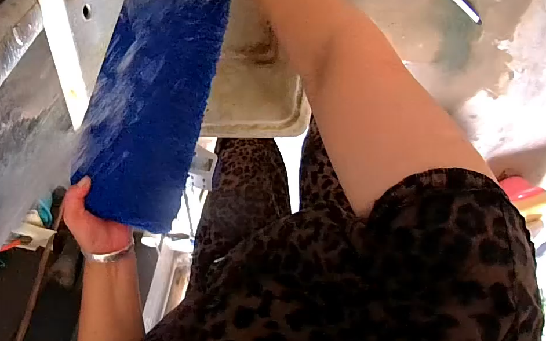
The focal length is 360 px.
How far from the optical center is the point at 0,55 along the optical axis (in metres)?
0.30

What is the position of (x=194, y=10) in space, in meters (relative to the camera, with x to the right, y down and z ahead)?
(-0.085, -0.185, 0.375)

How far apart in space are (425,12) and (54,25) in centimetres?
96.6

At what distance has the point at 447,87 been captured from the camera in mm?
1092

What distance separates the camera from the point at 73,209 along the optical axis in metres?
0.34

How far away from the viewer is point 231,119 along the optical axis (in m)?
0.60

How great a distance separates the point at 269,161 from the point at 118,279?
19.60 inches

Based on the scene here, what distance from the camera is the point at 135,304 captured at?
394 mm

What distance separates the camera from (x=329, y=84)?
285 millimetres

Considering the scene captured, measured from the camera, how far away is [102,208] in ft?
1.17

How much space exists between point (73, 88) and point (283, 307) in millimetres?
451

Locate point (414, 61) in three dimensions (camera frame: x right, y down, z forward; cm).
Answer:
(46.8, -31.2, 103.5)

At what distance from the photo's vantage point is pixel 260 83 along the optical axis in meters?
0.67

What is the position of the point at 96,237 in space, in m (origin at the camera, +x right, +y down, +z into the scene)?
(-0.189, 0.081, 0.357)

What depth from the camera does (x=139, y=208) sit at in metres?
0.37
